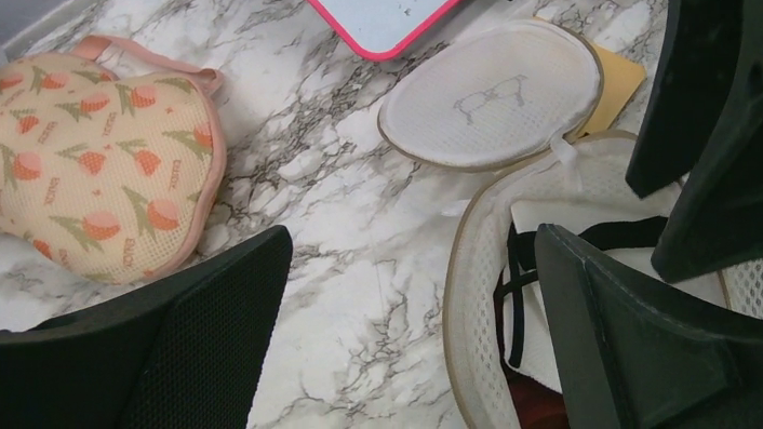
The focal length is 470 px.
Operator: Which side of the fingers is the peach floral pouch on, and how far over (mm)?
Robot: left: 255 millimeters
Operator: Report the distance the peach floral pouch lies ahead of the fingertips along the gripper's heading. (in mm)
Robot: around 172 millimeters
